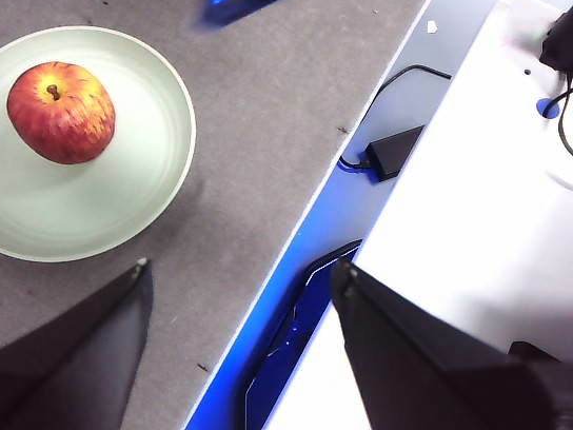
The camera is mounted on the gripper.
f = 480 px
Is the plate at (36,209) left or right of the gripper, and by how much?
16.3 cm left
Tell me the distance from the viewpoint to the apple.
33.3 cm
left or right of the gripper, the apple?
left
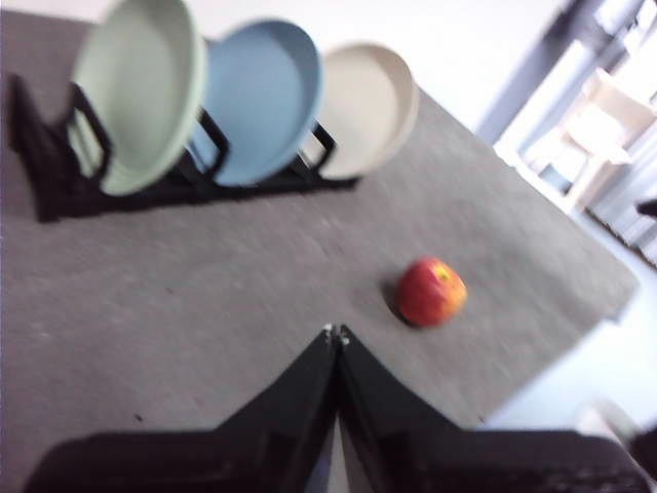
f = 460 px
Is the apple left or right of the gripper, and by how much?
9.8 cm right
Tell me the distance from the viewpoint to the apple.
48.8 cm
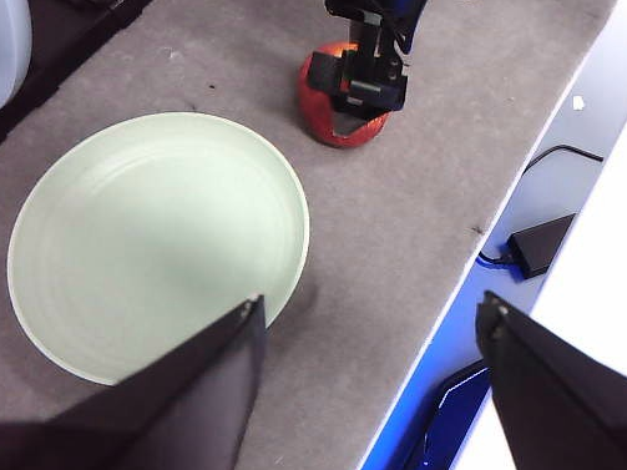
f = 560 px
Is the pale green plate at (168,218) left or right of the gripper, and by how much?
15.0 cm left
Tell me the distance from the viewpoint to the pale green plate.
41.7 cm
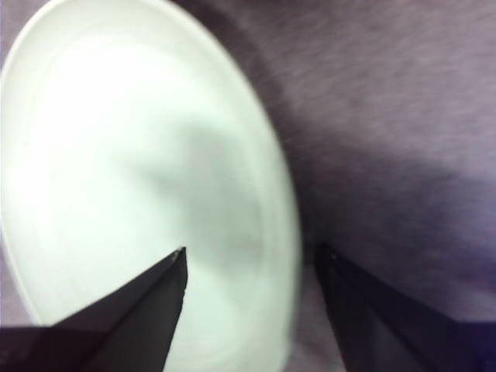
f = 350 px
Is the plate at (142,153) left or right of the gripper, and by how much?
5.3 cm left
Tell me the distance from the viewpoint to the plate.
16.6 cm
